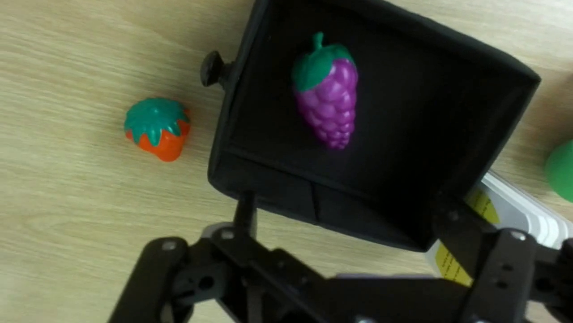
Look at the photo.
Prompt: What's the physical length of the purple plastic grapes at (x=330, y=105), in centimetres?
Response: It comes to about 6.1 cm.

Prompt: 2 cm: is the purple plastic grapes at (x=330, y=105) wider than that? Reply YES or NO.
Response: YES

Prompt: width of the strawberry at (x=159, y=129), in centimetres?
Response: Probably around 4.4 cm.

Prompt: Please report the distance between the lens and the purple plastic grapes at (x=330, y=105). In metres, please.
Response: 0.203 m, roughly.

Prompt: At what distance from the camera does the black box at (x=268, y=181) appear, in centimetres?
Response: It's roughly 23.0 cm from the lens.

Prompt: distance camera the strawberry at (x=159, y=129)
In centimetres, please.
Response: Approximately 22.1 cm.

